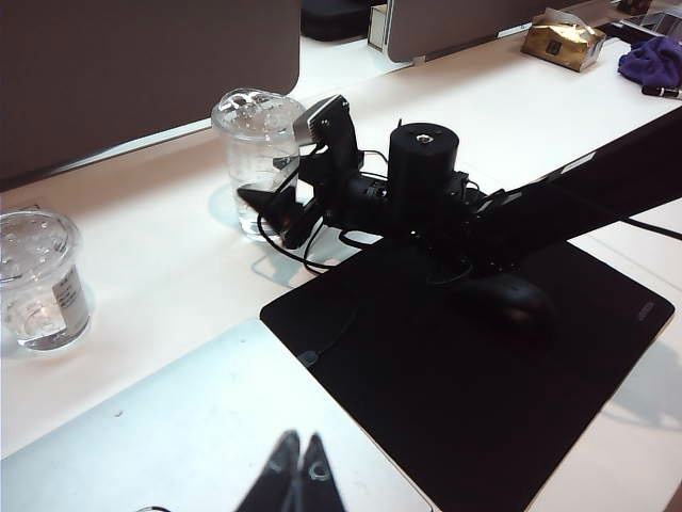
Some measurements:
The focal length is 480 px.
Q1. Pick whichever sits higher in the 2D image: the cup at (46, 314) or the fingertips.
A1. the cup at (46, 314)

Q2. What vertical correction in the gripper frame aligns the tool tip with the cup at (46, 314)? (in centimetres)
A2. down: 15.6 centimetres

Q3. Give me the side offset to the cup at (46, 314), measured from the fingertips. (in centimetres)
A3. left: 24.4 centimetres

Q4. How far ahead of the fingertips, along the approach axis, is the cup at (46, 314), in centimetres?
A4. 26.2 centimetres

